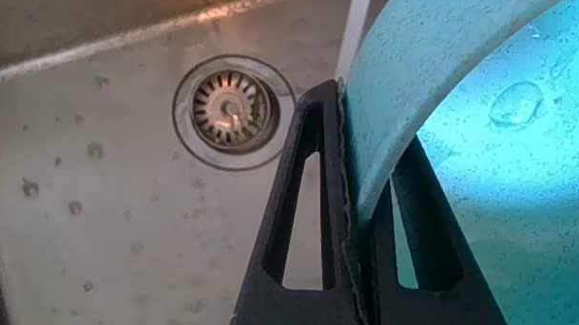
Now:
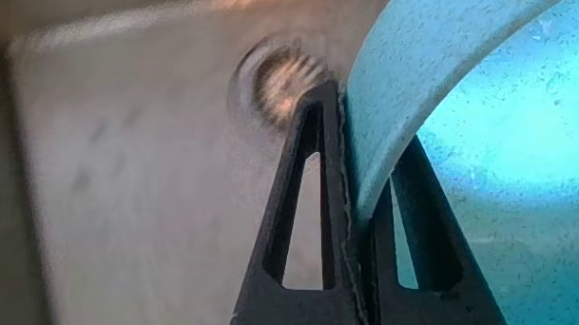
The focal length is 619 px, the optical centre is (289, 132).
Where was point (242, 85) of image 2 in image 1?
[183, 109]
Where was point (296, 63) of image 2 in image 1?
[230, 85]
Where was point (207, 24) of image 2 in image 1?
[146, 51]
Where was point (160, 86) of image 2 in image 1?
[104, 115]
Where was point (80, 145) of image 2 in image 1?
[30, 178]
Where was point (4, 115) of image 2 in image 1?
out of view
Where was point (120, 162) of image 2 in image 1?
[70, 191]
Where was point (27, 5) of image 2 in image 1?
out of view
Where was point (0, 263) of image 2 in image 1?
out of view
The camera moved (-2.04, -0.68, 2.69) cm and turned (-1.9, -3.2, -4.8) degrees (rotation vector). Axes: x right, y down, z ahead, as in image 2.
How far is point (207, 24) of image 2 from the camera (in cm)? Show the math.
In image 1: (146, 51)
Lens distortion: small
Without the rotation = (146, 51) rotated by (1.9, 3.2, 4.8) degrees = (189, 21)
Disparity in x = 189 − 207 = -18 px
Pixels from centre = 189 − 289 = -100 px
Depth = (focal length × move right − pixels from centre × move ahead) / disparity = (619 × (-2.04) − (-100) × 2.69) / (-18) = (-1262.76 − (-269)) / (-18) = -993.76 / (-18) = 55.2 cm
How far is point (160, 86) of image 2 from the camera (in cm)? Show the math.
In image 1: (104, 115)
Lens distortion: small
Without the rotation = (104, 115) rotated by (1.9, 3.2, 4.8) degrees = (144, 81)
Disparity in x = 144 − 160 = -16 px
Pixels from centre = 144 − 289 = -145 px
Depth = (focal length × move right − pixels from centre × move ahead) / disparity = (619 × (-2.04) − (-145) × 2.69) / (-16) = (-1262.76 − (-390.05)) / (-16) = -872.71 / (-16) = 54.5 cm
